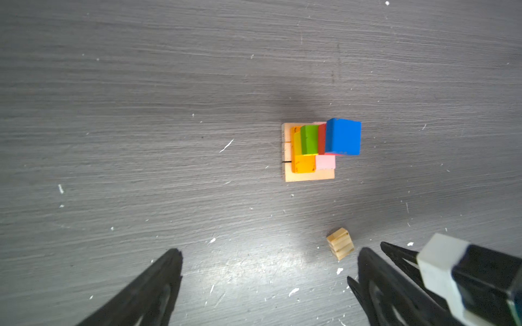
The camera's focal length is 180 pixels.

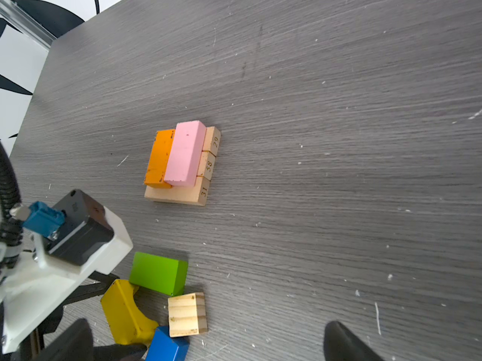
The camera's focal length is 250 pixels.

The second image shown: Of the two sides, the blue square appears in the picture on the left.
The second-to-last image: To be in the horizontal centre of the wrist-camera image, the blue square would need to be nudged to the left.
